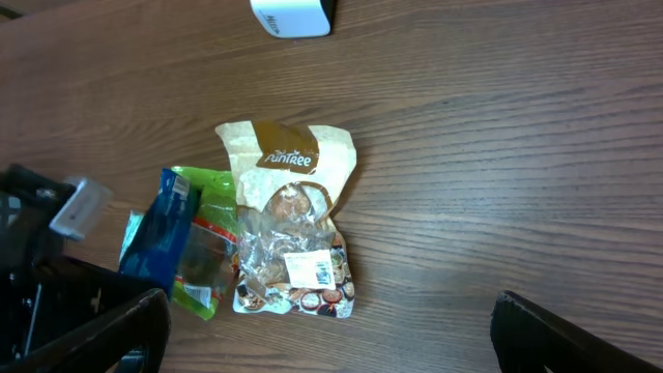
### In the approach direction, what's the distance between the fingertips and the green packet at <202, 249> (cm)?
24.7 cm

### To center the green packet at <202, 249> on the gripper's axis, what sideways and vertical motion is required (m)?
0.146 m to the left / 0.156 m down

